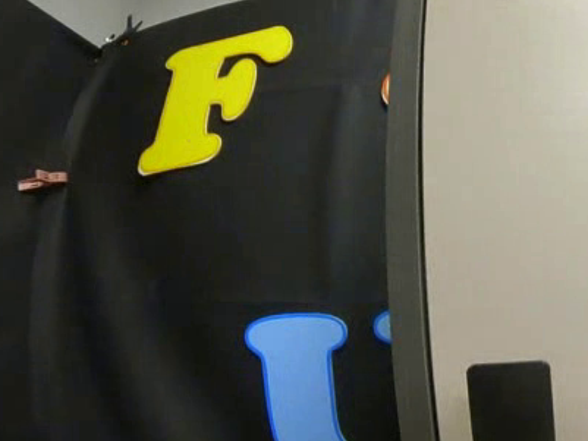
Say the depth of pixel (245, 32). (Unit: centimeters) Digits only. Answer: 94.5
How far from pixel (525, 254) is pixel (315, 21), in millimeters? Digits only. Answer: 860
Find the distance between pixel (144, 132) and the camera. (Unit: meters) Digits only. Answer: 0.915
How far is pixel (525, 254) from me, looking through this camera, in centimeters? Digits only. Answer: 17.9
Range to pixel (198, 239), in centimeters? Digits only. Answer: 77.4
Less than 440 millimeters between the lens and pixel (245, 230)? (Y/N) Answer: N
